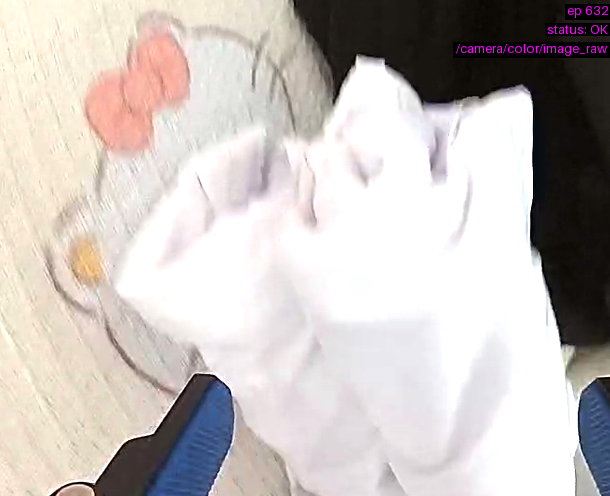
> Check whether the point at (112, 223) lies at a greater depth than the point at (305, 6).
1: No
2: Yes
1
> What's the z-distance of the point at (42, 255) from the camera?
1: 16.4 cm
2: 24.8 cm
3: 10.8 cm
1
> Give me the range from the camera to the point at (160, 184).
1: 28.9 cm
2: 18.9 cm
2
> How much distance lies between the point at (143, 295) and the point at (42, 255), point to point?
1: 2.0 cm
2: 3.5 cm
2
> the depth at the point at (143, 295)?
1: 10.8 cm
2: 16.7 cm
2
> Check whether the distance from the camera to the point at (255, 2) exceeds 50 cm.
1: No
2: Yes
1
